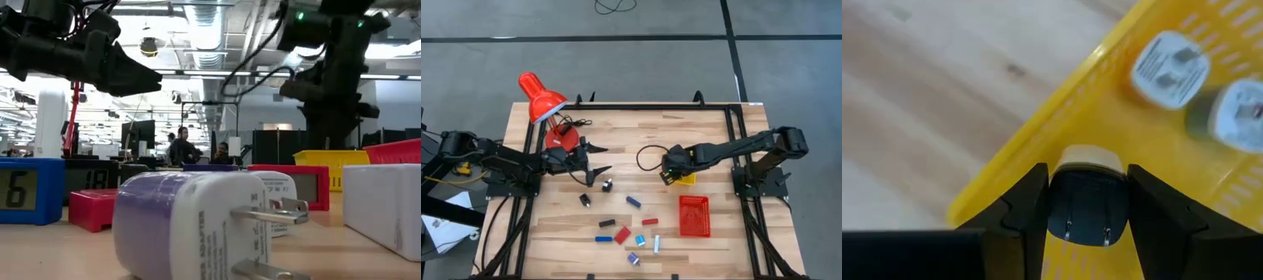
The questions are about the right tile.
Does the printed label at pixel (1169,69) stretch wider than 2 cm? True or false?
True.
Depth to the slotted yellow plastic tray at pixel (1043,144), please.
160 mm.
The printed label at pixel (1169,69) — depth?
120 mm.
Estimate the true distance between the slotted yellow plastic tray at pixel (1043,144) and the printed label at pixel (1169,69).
78 mm.
